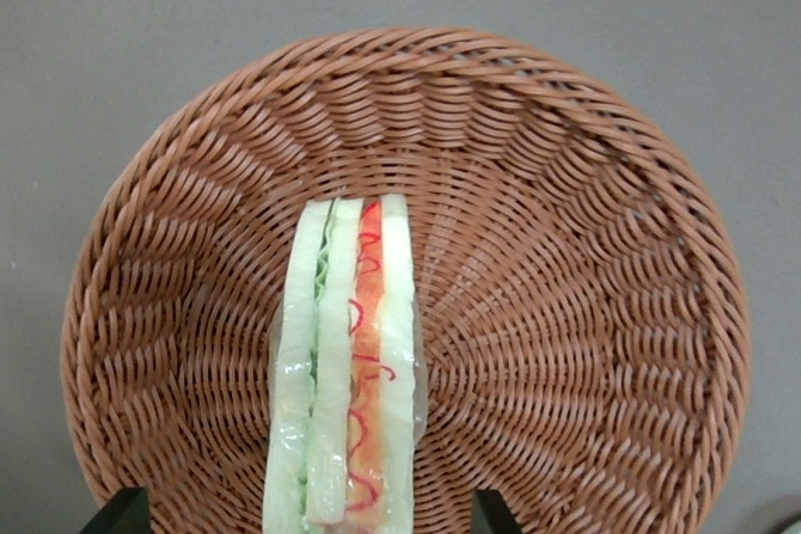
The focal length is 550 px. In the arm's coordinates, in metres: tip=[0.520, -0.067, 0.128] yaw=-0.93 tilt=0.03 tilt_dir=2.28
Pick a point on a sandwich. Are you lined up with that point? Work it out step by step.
Sandwich: pixel (340, 402)
Where the gripper would land: (316, 492)
Error right in the image ≈ 0.007 m
Error up in the image ≈ 0.023 m
Image right, in the arm's axes = (cos(yaw), sin(yaw)) = (cos(-0.93), sin(-0.93)) = (0.598, -0.802)
Image up, in the arm's axes = (-sin(yaw), cos(yaw)) = (0.802, 0.598)
Move = error right × image right + error up × image up = 0.007 × (0.598, -0.802) + 0.023 × (0.802, 0.598) = (0.023, 0.008) m
Goal = tip + move = (0.520, -0.067) + (0.023, 0.008) = (0.543, -0.059) m
Length of the move = √(0.023² + 0.008²) = 0.024 m
Lined up (within 0.02 m)? 0.024 ≥ 0.02, so no
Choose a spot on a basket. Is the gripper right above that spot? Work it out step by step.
Basket: pixel (576, 332)
Where the gripper would land: (316, 492)
Error right in the image ≈ 0.119 m
Error up in the image ≈ 0.029 m
Image right, in the arm's axes = (cos(yaw), sin(yaw)) = (cos(-0.93), sin(-0.93)) = (0.598, -0.802)
Image up, in the arm's axes = (-sin(yaw), cos(yaw)) = (0.802, 0.598)
Move = error right × image right + error up × image up = 0.119 × (0.598, -0.802) + 0.029 × (0.802, 0.598) = (0.094, -0.078) m
Goal = tip + move = (0.520, -0.067) + (0.094, -0.078) = (0.614, -0.145) m
Length of the move = √(0.094² + (-0.078)²) = 0.122 m
Lined up (within 0.02 m)? 0.122 ≥ 0.02, so no
